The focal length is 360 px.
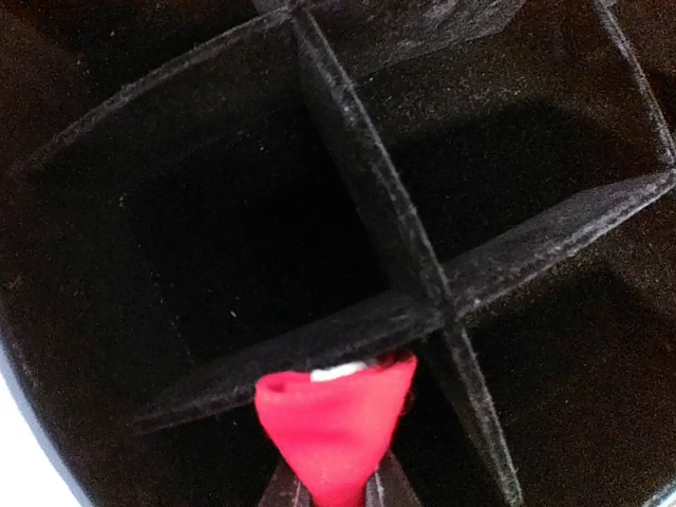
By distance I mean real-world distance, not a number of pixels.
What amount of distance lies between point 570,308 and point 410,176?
8.5cm

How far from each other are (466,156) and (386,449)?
0.100 meters

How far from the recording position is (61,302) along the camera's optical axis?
0.245 feet

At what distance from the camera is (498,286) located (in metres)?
0.073

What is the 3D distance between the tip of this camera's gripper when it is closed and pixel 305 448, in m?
0.031

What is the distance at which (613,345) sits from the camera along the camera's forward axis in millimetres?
123

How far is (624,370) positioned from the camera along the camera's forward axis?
114 mm

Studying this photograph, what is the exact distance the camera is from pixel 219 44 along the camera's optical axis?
2.74 inches

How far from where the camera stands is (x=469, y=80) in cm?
12.0

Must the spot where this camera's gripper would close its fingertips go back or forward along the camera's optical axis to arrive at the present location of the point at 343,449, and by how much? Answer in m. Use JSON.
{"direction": "back", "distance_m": 0.027}

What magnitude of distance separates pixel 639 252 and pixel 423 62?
0.111 m

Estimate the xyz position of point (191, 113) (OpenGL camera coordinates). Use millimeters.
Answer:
(-40, 41, -94)

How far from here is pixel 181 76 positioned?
7.2 centimetres

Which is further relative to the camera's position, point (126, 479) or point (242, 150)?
point (242, 150)

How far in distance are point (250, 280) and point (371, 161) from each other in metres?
0.070

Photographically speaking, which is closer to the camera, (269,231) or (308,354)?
(308,354)

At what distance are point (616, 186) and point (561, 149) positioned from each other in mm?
31

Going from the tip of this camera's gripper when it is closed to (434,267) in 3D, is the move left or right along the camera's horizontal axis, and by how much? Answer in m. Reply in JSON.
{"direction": "right", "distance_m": 0.020}

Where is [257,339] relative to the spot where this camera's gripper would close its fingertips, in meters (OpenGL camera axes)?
(-0.028, 0.021, -0.036)

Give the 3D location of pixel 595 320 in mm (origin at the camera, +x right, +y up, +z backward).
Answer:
(113, -28, -124)

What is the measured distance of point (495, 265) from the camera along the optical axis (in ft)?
0.275

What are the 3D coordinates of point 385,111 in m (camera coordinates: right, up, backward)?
(0.020, 0.051, -0.121)

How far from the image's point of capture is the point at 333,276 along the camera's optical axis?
0.125 metres

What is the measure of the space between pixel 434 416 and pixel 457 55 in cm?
13.9

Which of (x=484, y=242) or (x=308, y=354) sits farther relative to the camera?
(x=484, y=242)
